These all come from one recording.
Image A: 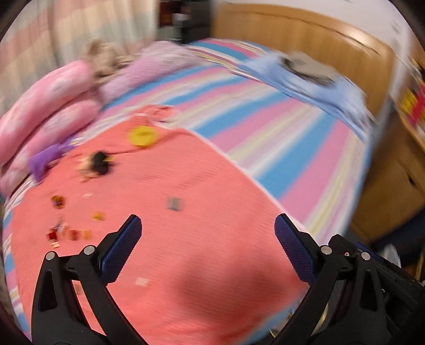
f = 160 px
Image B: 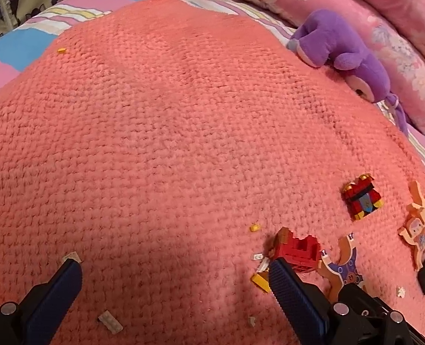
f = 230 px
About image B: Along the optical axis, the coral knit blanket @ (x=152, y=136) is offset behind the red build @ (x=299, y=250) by 30 mm.
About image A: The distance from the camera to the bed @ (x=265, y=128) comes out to 455 mm.
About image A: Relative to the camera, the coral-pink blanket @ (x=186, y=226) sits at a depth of 286 mm.
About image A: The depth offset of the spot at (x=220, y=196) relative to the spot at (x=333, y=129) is -119 mm.
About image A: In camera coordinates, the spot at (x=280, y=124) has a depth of 462 mm.
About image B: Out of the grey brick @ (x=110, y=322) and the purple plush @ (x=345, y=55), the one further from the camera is the purple plush.
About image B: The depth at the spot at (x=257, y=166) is 191 mm.
